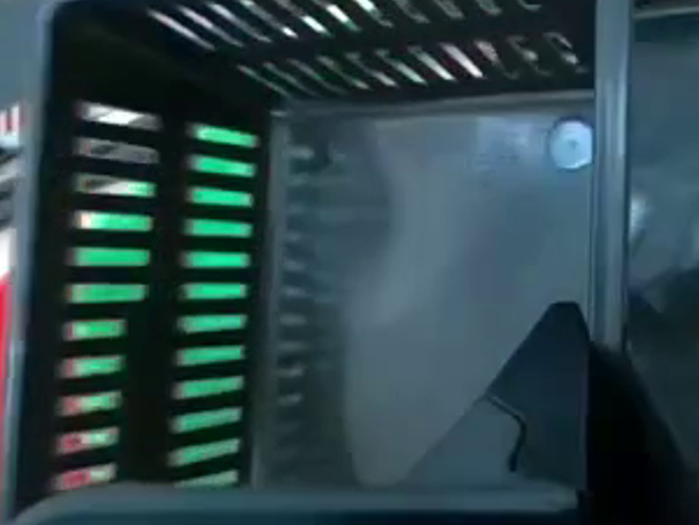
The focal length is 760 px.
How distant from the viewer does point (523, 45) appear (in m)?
0.140

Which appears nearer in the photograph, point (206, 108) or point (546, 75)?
point (546, 75)

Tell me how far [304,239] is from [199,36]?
5.2 cm

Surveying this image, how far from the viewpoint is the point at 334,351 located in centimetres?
17.9

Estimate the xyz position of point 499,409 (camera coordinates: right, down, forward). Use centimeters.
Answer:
(1.4, 1.4, 7.1)

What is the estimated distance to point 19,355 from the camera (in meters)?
0.156

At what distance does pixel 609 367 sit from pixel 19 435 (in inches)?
4.53

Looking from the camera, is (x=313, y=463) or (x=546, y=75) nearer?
(x=546, y=75)

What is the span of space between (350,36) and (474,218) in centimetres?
4.5

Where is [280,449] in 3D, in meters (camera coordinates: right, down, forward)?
(-0.015, 0.042, 0.184)

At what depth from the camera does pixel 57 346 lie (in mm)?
160

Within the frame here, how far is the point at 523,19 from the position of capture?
131 millimetres

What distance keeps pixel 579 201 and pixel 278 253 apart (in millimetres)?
76

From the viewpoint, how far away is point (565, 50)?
0.453 feet

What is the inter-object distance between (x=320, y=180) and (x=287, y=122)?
19 mm

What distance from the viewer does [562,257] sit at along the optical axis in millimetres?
149

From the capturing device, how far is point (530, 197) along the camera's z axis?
0.154m

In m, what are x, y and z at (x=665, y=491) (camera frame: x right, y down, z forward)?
(0.027, 0.020, 0.063)

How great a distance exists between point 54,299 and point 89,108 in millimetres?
39

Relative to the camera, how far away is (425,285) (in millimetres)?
166
